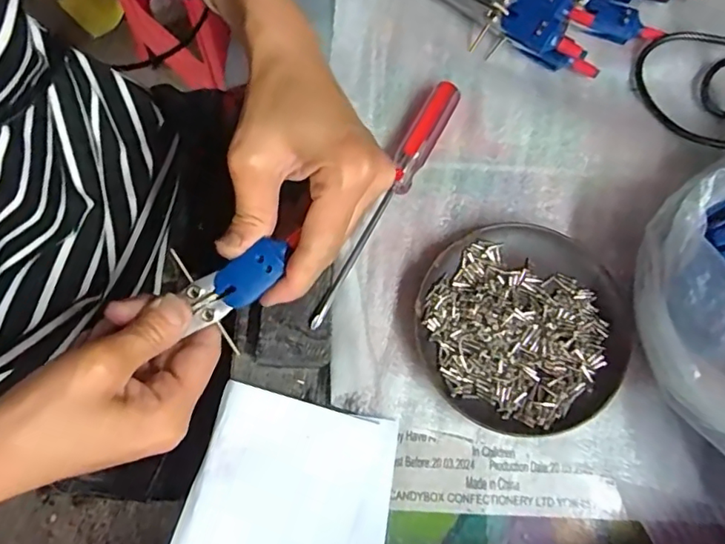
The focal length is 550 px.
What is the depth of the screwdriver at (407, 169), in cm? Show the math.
Edge pixels: (452, 82), (313, 329)
Physical span parallel to the image plane: about 17.1 cm
Apparent span = sqrt((452 - 313)^2 + (329 - 82)^2) = 283 px
Distance from the camera = focal length * physical span / apparent span = 550 * 17.1 / 283 = 33.2 cm
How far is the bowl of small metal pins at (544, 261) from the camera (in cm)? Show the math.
Edge pixels: (414, 328), (631, 328)
Physical span parallel to the image plane: about 12.5 cm
Apparent span = 631 - 414 = 217 px
Distance from the camera = focal length * physical span / apparent span = 550 * 12.5 / 217 = 31.7 cm
